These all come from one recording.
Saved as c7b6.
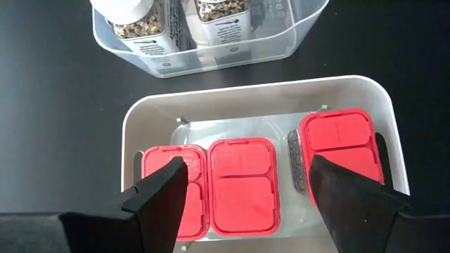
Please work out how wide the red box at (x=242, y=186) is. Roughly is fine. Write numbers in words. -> five centimetres
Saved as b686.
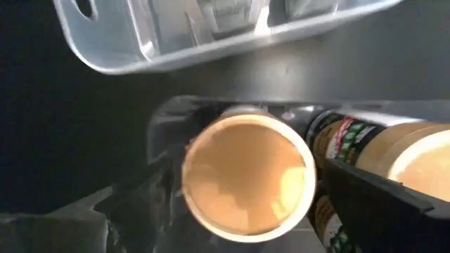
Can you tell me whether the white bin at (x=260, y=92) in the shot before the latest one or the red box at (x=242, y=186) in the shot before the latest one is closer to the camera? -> the red box
